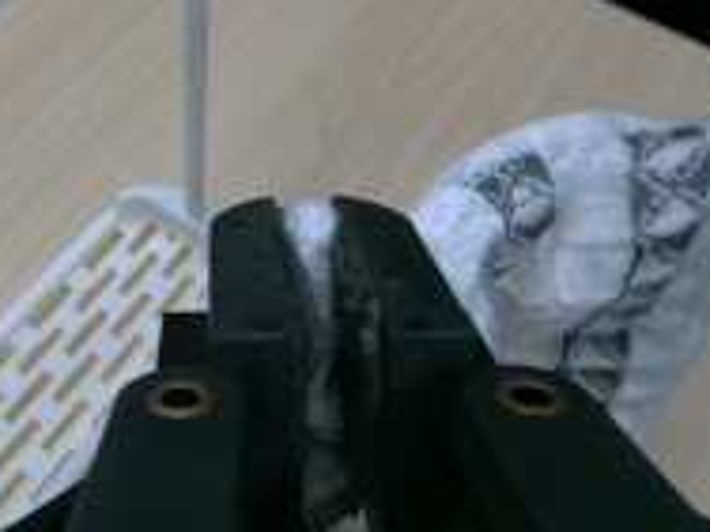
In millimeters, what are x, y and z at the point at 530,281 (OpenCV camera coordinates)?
(23, 2, 114)

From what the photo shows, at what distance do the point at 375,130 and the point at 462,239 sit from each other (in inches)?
11.30

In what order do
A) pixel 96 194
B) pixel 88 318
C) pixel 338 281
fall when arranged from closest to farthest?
pixel 338 281, pixel 88 318, pixel 96 194

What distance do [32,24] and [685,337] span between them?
0.347 metres

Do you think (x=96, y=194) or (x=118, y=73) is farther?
(x=118, y=73)

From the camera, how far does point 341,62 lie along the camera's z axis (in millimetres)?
403

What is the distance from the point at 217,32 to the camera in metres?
0.400

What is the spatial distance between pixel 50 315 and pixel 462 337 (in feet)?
0.827

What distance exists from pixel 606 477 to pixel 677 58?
1.378 feet

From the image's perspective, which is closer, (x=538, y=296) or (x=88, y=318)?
(x=538, y=296)

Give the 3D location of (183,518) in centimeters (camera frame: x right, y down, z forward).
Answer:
(-1.2, 1.8, 5.7)

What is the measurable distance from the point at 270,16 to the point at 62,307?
194mm

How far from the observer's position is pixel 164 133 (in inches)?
14.31

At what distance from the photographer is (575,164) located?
0.370 feet

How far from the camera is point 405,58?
41.2cm

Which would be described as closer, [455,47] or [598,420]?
[598,420]

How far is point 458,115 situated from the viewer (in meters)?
0.398

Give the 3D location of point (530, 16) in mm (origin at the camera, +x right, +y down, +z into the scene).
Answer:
(91, -131, 439)

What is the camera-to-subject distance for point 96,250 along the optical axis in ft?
1.034

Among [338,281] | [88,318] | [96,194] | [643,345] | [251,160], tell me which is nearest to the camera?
[338,281]

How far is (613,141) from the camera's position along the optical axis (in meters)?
0.116

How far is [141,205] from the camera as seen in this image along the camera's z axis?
32.3 cm
